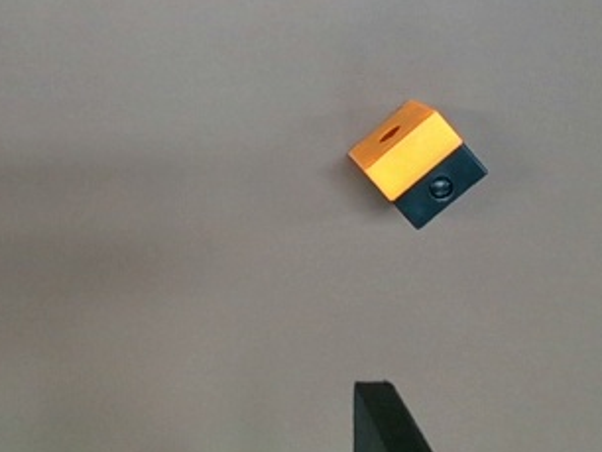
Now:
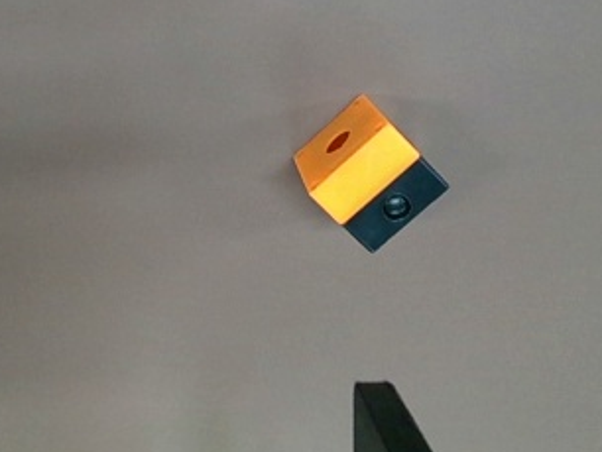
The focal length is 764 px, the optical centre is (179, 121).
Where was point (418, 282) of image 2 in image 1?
[455, 280]
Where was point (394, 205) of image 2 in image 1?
[439, 186]
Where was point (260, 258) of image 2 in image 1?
[313, 246]
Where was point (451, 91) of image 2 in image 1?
[489, 102]
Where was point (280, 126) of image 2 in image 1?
[337, 125]
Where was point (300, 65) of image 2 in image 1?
[357, 71]
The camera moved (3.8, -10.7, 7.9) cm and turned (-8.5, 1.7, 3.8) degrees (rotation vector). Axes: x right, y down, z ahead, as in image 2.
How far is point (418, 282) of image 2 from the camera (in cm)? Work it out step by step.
Match in image 1: (455, 280)
Lens distortion: small
Corrected for the turn = (455, 280) rotated by (8.5, -1.7, -3.8) degrees = (431, 146)
Shift in y = 146 - 282 = -136 px
Pixels from centre = 146 - 121 = 25 px
Depth = (focal length · move down - pixels from centre · move ahead) / shift = (764 · (-10.7) - 25 · 7.9) / (-136) = (-8174.8 - 197.5) / (-136) = -8372.3 / (-136) = 61.6 cm
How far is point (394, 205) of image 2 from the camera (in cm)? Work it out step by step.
Match in image 1: (439, 186)
Lens distortion: small
Corrected for the turn = (439, 186) rotated by (8.5, -1.7, -3.8) degrees = (414, 56)
Shift in y = 56 - 205 = -149 px
Pixels from centre = 56 - 121 = -65 px
Depth = (focal length · move down - pixels from centre · move ahead) / shift = (764 · (-10.7) - (-65) · 7.9) / (-149) = (-8174.8 - (-513.5)) / (-149) = -7661.3 / (-149) = 51.4 cm
